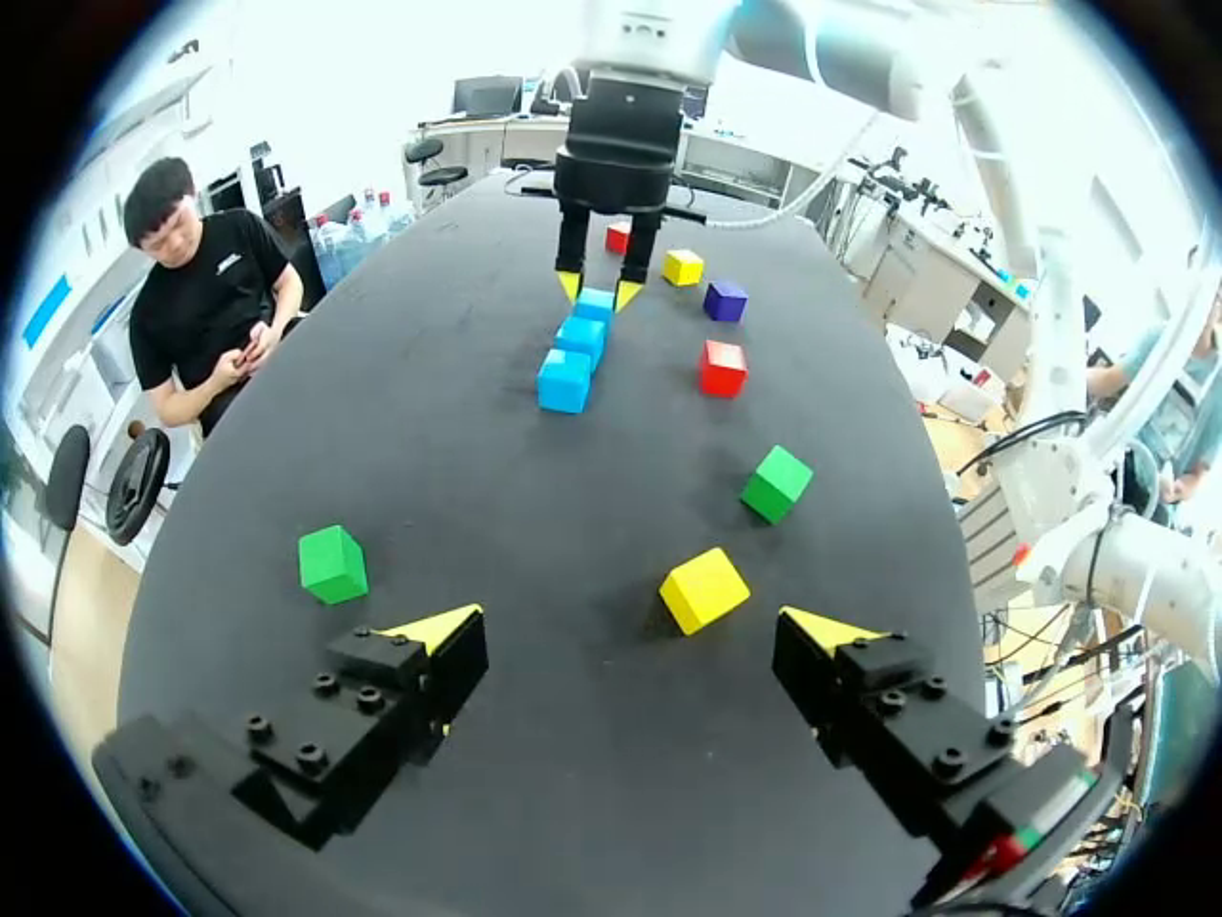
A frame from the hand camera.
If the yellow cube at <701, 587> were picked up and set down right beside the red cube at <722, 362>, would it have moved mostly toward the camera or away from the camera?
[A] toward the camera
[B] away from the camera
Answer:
[B] away from the camera
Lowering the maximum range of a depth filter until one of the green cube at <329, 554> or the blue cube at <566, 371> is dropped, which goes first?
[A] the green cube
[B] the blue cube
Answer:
[B] the blue cube
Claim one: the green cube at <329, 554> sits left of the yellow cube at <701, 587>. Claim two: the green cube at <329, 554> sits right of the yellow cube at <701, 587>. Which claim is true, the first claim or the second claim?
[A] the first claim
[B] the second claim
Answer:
[A] the first claim
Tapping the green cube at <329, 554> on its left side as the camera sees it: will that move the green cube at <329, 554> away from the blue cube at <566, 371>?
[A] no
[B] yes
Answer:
[A] no
